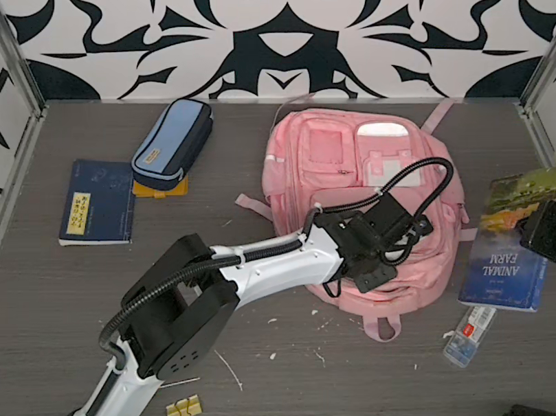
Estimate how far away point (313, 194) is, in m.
1.007
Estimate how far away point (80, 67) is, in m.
1.207
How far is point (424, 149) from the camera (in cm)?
109.1
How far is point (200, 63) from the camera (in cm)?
120.4
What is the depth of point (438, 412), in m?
0.814
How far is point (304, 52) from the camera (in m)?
1.193
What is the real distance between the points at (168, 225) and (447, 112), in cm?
69.7
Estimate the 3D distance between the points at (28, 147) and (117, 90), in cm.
24.6
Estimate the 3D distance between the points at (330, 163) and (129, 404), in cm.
61.5
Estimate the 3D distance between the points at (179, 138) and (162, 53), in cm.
21.9
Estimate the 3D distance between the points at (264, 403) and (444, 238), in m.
0.420
